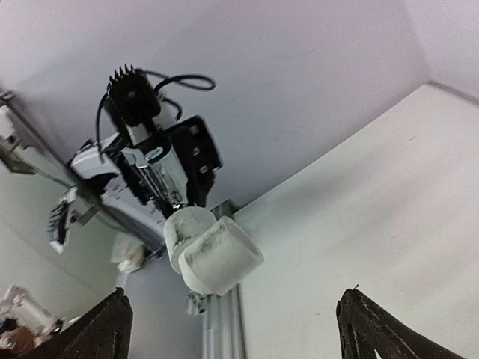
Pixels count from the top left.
does the elbow fitting at (213, 250) fall within 1.9 centimeters of gripper tips
(yes/no) Answer: No.
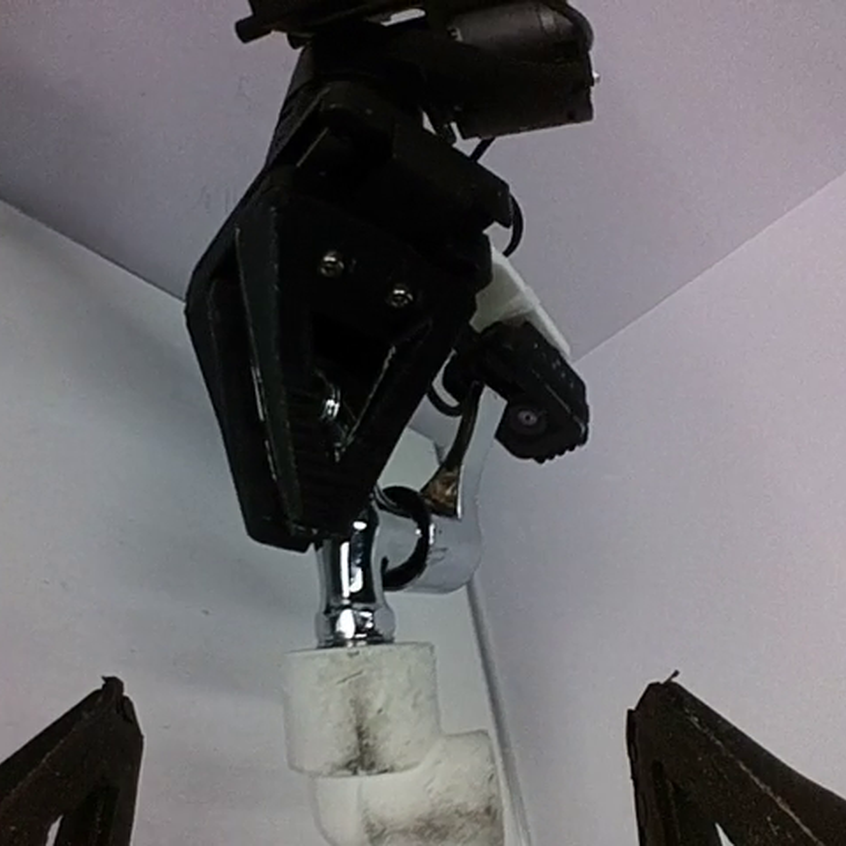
does the white elbow fitting at (371, 732) fall within 1.5 centimeters of gripper tips
(yes/no) Answer: No.
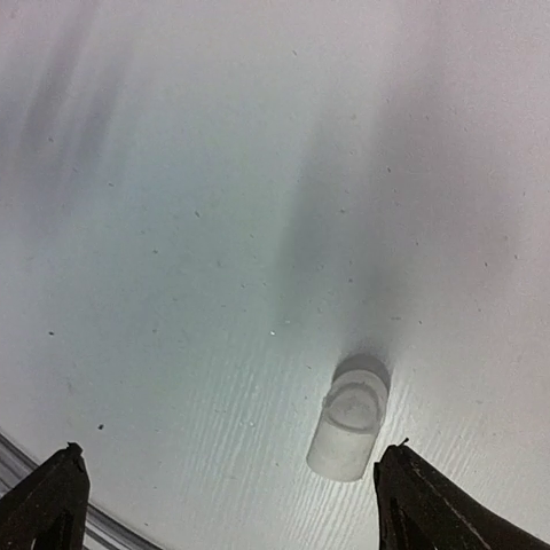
does the rail at (1, 456) fall within 70 centimeters of gripper tips
(yes/no) Answer: Yes.
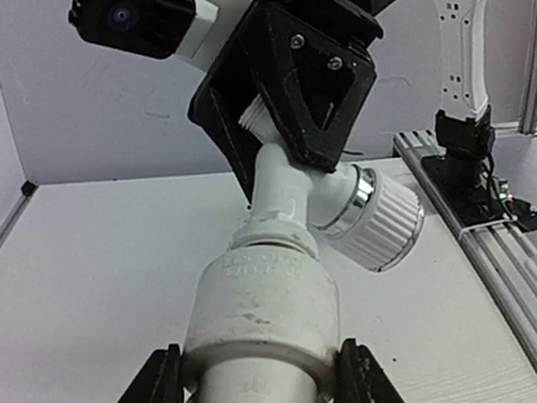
does the white elbow fitting at (256, 289) fall within 3 centimeters of gripper tips
(yes/no) Answer: Yes.
